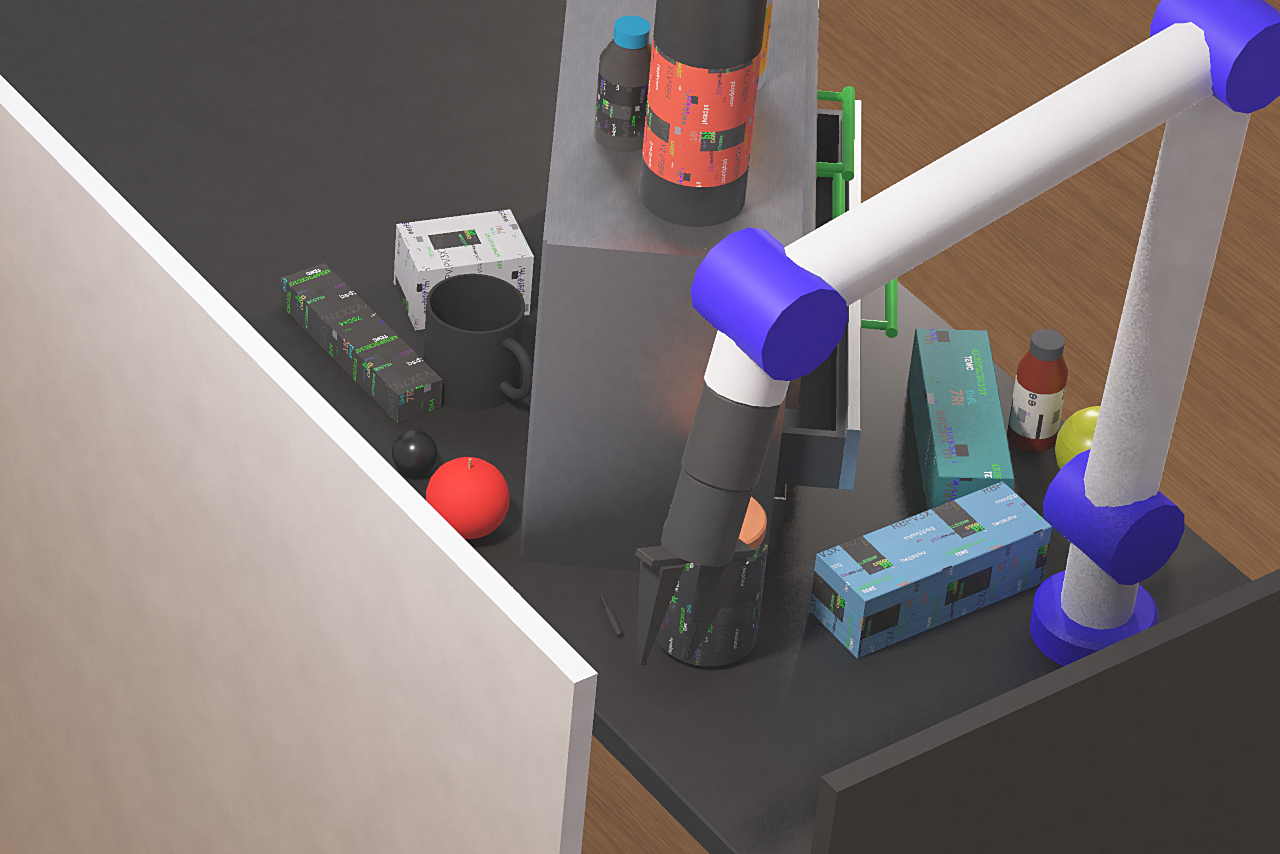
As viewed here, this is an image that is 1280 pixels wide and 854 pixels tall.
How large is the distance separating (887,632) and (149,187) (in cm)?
90.1

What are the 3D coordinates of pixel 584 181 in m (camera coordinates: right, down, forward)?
(-0.046, -0.203, 3.559)

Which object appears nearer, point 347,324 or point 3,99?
point 3,99

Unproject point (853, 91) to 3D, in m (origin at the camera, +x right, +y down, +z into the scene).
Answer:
(0.187, -0.293, 3.769)

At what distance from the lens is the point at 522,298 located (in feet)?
12.616

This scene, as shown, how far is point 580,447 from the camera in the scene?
3618 millimetres

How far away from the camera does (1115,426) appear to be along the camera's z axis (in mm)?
3510

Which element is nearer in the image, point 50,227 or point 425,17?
point 50,227

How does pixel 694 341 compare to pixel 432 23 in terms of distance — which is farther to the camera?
pixel 432 23

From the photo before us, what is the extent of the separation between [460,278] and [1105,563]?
67.2 cm

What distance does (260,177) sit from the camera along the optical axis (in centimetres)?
410.8

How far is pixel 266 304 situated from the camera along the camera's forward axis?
3.954 m

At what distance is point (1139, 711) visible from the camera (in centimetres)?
345.8

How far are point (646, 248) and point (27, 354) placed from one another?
1.820ft

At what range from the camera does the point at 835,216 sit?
3.760m

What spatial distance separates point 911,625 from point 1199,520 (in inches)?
55.43

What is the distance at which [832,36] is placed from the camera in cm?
572.8
